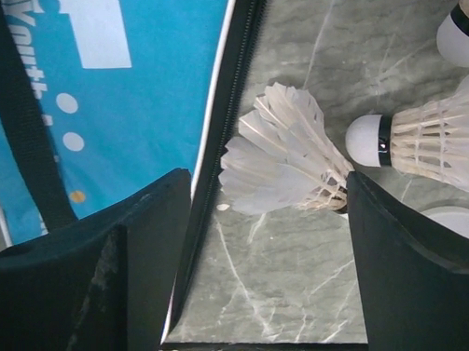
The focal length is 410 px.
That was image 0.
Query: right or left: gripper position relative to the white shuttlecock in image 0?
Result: left
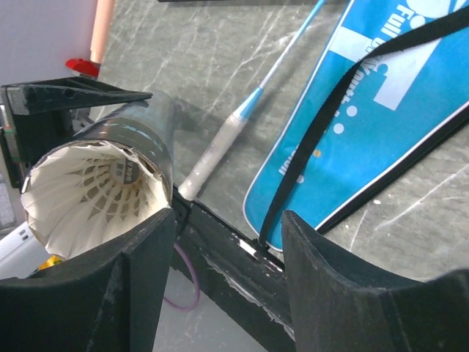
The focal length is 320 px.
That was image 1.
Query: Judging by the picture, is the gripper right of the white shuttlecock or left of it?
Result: right
